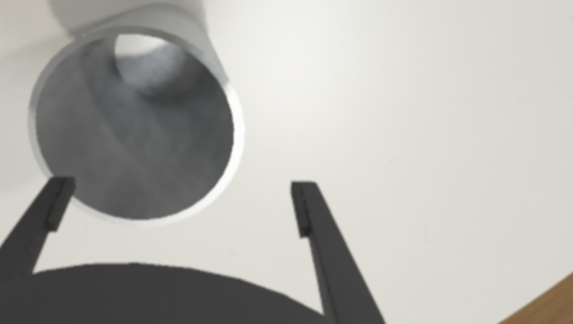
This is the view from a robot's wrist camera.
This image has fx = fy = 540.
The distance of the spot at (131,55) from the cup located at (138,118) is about 3.7cm.
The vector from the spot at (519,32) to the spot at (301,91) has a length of 13.5cm.
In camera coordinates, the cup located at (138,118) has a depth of 25.9cm.
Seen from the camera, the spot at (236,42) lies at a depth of 27.9cm.
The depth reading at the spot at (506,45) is 29.9cm.
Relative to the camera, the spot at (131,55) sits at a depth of 27.1cm.
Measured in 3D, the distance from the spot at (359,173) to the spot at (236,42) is 10.8cm.
